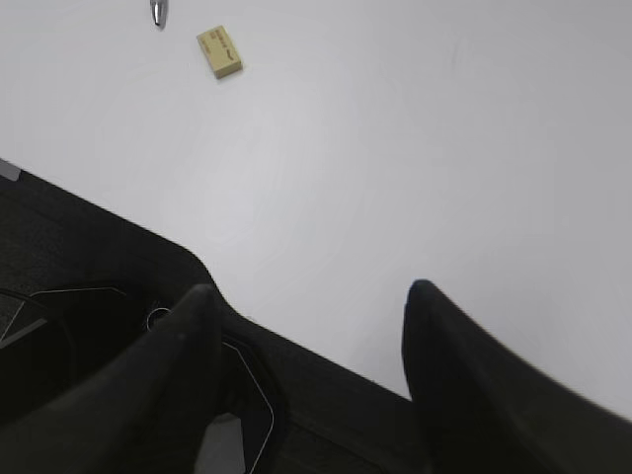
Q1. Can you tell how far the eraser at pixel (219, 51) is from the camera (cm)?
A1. 34.7

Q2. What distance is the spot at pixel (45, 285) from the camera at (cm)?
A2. 100.1

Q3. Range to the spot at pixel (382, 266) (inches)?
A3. 12.8

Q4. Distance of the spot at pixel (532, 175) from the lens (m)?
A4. 0.339

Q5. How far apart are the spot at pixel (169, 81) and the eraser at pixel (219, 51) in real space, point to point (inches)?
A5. 1.7

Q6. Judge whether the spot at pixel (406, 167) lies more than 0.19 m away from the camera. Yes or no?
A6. yes

